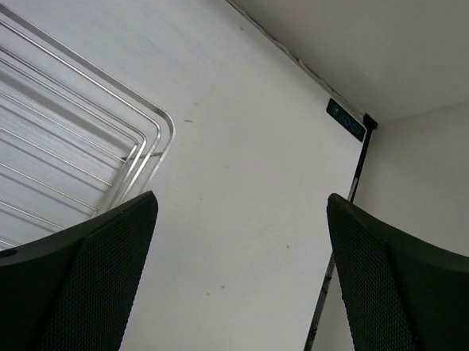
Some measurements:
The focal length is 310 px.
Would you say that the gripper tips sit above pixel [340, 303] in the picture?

Yes.

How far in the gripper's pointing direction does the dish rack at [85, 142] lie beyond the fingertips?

Close to 0.161 m.

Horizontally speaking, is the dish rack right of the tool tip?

No.

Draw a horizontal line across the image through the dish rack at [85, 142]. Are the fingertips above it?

No.

